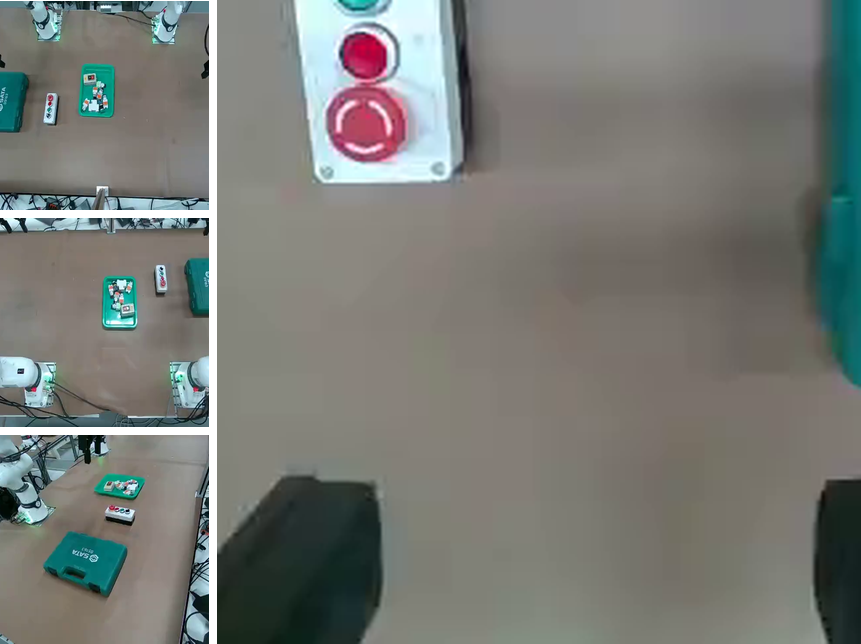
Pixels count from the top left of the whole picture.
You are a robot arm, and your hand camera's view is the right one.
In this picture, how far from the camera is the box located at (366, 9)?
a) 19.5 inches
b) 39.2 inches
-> a
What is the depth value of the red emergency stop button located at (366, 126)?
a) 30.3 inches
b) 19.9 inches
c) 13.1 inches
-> b
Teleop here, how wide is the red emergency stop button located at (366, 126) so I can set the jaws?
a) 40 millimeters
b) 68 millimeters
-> a
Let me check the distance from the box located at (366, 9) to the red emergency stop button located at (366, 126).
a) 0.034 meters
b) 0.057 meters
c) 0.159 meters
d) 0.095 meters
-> b
